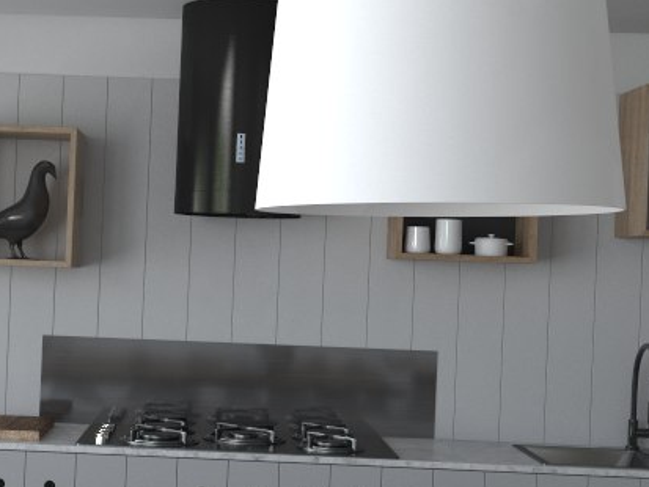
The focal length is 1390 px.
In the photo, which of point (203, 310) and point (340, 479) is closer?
point (340, 479)

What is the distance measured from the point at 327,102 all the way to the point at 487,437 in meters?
3.34

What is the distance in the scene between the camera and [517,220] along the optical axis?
4.78 metres

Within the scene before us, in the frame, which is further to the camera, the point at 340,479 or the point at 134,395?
the point at 134,395

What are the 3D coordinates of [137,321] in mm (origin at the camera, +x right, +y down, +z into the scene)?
(-639, 266, 4711)

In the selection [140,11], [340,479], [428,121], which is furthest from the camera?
[140,11]

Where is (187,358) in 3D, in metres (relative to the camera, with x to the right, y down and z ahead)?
(-0.47, 0.39, 4.72)

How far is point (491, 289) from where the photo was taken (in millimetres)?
4801

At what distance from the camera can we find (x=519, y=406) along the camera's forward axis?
15.8 feet

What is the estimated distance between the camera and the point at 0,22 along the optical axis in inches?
185

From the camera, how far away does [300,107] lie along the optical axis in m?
1.63

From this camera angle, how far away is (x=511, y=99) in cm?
156

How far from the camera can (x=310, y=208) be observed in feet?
6.30

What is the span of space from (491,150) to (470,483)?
2.80 m

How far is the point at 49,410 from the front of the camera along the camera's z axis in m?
4.68

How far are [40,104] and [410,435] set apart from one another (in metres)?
1.70

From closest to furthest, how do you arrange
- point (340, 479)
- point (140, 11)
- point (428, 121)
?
point (428, 121) < point (340, 479) < point (140, 11)

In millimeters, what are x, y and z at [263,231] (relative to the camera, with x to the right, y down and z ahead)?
(-212, -40, 4745)

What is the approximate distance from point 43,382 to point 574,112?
3375 millimetres

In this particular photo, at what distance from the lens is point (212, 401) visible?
15.5 ft

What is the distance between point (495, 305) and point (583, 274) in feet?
1.03

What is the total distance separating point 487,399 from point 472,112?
3.34m

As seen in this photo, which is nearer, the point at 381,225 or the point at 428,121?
the point at 428,121
